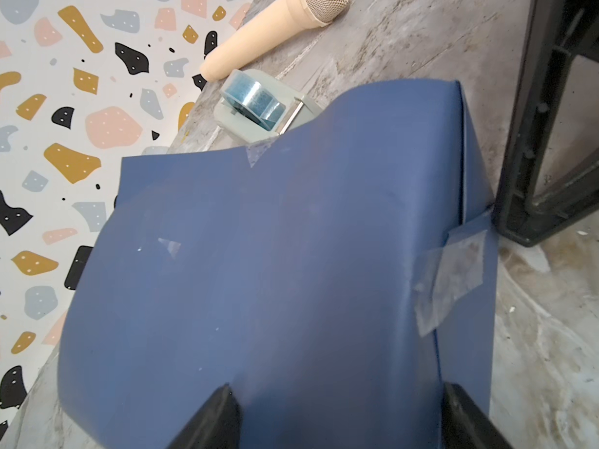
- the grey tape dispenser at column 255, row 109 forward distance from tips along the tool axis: 191 millimeters.
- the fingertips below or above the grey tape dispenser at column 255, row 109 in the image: Below.
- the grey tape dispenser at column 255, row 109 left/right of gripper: Left.
